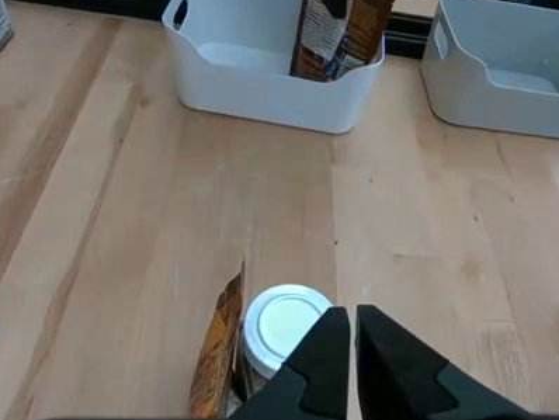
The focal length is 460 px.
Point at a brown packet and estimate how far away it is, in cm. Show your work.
Position in the image: (346, 17)
Opposite edges: (297, 26), (380, 40)
Size in the image = √((380 − 297)² + (40 − 26)²) = 84 px
Physical size ≈ 7.7 cm
Depth = focal length × physical size / size in the image = 460 × 7.7 / 84 = 42.2 cm
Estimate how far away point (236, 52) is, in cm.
50.9
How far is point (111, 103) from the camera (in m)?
0.430
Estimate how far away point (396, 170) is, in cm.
43.7
